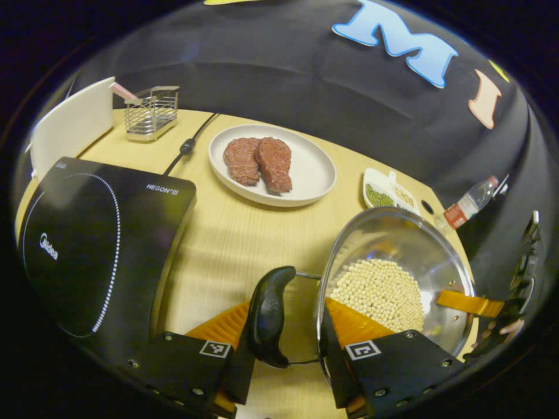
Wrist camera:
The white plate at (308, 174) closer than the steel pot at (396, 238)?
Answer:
nope
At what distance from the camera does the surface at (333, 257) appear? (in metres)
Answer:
It's about 0.131 m away.
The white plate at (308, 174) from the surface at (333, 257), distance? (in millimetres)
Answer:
That's roughly 222 mm.
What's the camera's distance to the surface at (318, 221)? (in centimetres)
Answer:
That's 26.5 cm.
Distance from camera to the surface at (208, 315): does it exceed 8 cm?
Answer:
yep
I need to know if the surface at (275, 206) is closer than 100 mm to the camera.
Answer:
nope
